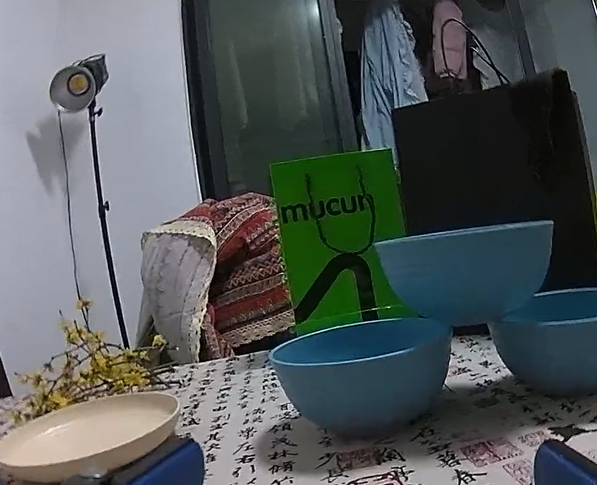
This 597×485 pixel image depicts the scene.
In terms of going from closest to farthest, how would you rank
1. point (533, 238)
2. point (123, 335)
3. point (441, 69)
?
point (533, 238) < point (123, 335) < point (441, 69)

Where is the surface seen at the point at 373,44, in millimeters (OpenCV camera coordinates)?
(405, -1190, 2843)

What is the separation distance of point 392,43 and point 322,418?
2777mm

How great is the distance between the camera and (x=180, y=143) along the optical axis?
2114 mm

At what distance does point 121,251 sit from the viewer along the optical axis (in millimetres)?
2035

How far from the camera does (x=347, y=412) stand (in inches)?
13.86

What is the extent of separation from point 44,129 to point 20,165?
292mm

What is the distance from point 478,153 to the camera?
62.9cm

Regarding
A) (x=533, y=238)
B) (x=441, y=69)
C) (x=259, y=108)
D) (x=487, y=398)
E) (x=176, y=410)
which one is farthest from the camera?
(x=441, y=69)

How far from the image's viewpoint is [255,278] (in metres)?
1.260

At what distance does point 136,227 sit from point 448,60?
1.919m

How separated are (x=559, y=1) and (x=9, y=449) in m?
2.993

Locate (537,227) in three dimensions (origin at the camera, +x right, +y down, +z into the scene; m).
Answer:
(0.175, -0.015, 0.346)

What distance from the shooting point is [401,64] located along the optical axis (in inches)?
108.59

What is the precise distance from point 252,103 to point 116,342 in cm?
120.2

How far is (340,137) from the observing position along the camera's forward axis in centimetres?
226.5

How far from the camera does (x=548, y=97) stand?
0.554 metres

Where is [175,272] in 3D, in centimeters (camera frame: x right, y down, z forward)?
(-30.2, 6.6, 122.0)

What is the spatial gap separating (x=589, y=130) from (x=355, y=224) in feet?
7.382

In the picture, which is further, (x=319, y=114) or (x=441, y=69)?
(x=441, y=69)

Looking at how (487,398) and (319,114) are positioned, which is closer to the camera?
(487,398)

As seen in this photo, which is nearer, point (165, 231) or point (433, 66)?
point (165, 231)

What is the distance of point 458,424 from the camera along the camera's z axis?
36.2 centimetres
